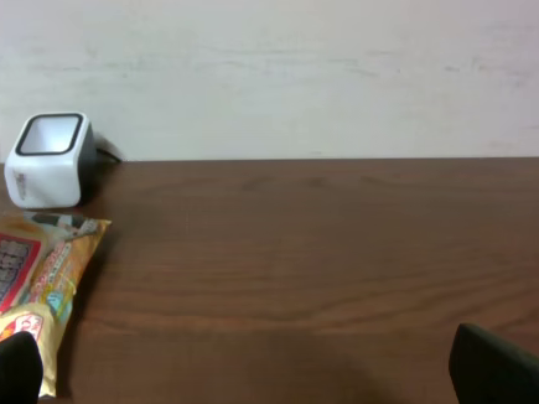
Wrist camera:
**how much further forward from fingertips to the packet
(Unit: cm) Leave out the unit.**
22.5

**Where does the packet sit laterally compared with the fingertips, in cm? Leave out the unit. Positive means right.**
-17.4

